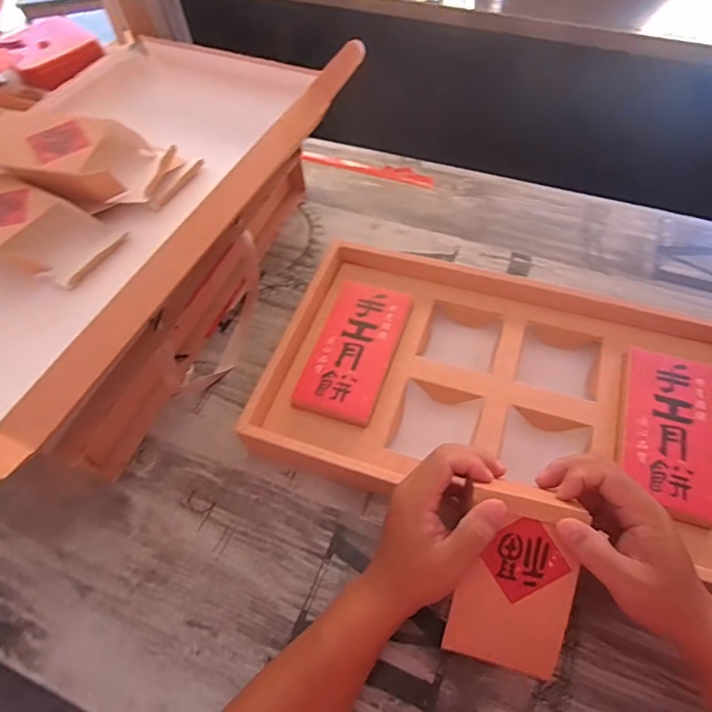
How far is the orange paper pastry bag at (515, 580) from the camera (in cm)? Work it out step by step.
Edges: (532, 486), (491, 664)
Real span ≈ 13.7 cm
Apparent span = √((532 - 491)² + (664 - 486)²) = 183 px
Focal length ≈ 490 px
Distance from the camera = focal length × real span / apparent span = 490 × 13.7 / 183 = 36.7 cm
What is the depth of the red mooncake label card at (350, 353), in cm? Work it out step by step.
Edges: (375, 286), (326, 416)
Real span ≈ 15.3 cm
Apparent span = √((375 - 326)² + (416 - 286)²) = 139 px
Distance from the camera = focal length × real span / apparent span = 490 × 15.3 / 139 = 53.9 cm
